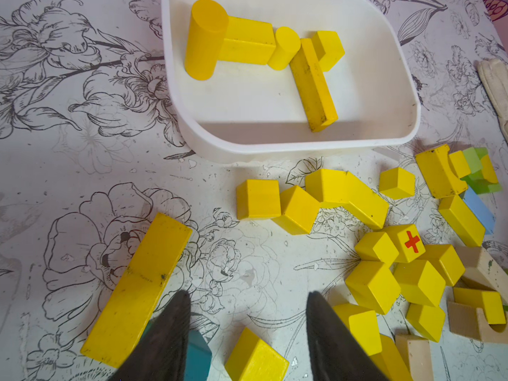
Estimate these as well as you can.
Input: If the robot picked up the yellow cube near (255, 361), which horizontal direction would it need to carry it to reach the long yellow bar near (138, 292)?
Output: left
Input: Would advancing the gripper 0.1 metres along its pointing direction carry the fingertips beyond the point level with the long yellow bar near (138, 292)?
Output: yes
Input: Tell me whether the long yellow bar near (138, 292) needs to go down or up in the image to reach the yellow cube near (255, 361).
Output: down
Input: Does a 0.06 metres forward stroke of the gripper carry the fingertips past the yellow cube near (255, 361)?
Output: yes
